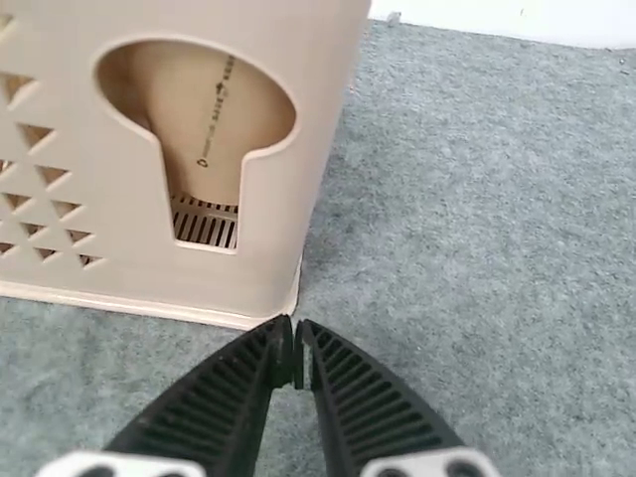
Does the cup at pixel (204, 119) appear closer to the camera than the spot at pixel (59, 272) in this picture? yes
